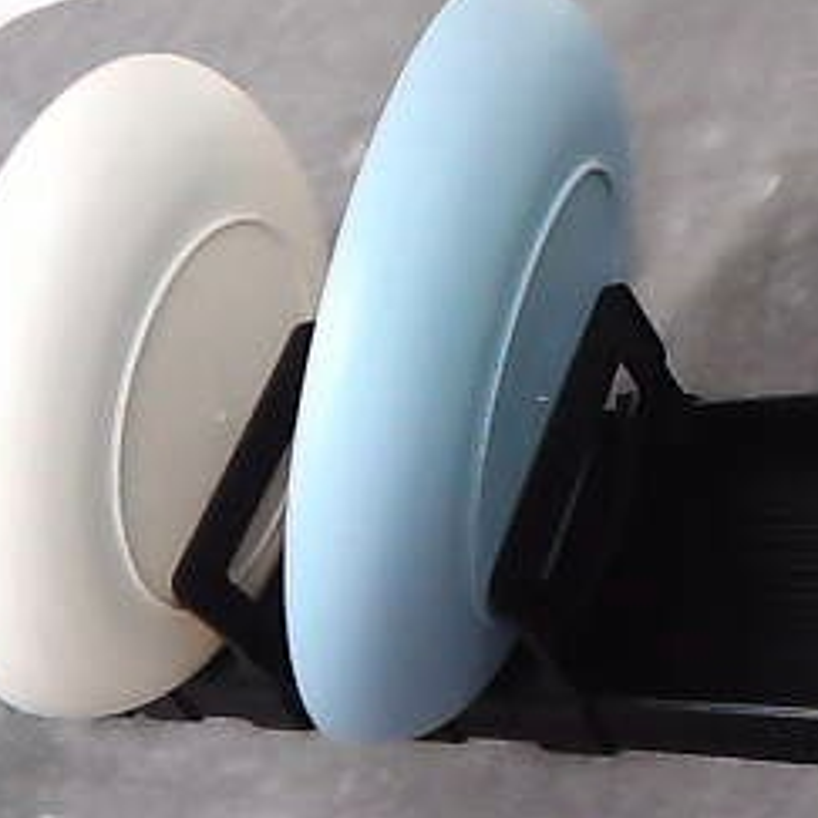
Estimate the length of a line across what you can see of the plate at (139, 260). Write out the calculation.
Real size ≈ 19.4 cm
Edges: (17, 704), (195, 65)
Apparent size = √((195 - 17)² + (704 - 65)²) = 663 px
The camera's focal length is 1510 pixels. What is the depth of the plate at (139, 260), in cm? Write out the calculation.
Distance from the camera = focal length · real size / apparent size = 1510 · 19.4 / 663 = 44.2 cm
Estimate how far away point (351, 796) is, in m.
0.477
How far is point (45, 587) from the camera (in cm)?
42.0
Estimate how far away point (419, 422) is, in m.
0.314
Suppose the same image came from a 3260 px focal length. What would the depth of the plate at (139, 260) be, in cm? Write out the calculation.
Distance from the camera = focal length · real size / apparent size = 3260 · 19.4 / 663 = 95.4 cm
